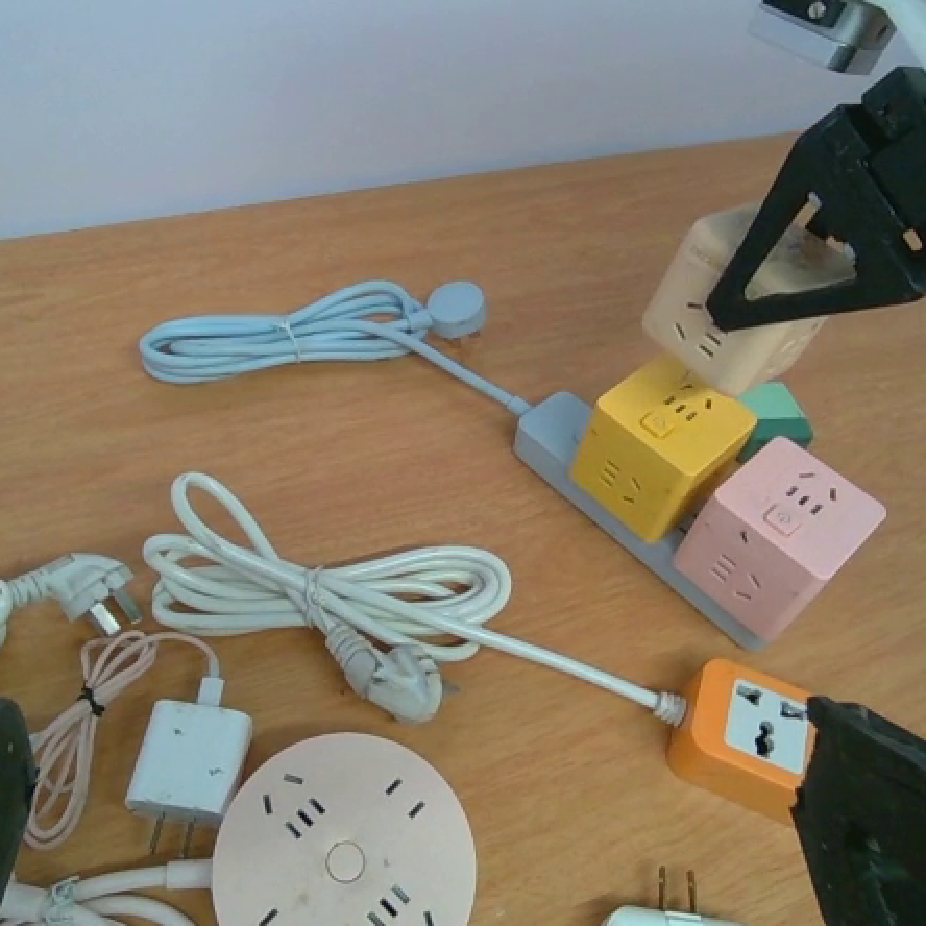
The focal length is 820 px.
Q: To get the yellow cube @ (664,436) sliding toward the round pink socket, which side of it do I hit, left or right, camera view?
A: Right
Q: Would telling the robot to swing its gripper rightward in the camera frame send it away from it or toward it, with respect to the beige cube plug?
A: Toward it
Q: Which thirds line would the pink socket cube @ (783,520) have to cross the centre of the frame to reach: right or left?
A: Left
Q: If you cut the photo in half but wanted to keep the pink socket cube @ (783,520), which half would you keep, left or right?
A: Right
Q: Of the yellow cube @ (664,436) or the round pink socket, which one would someone be wrong to call the one on the left in this photo?
A: The yellow cube
Q: Which side of the image, left or right, is nearer to the beige cube plug?
A: Right
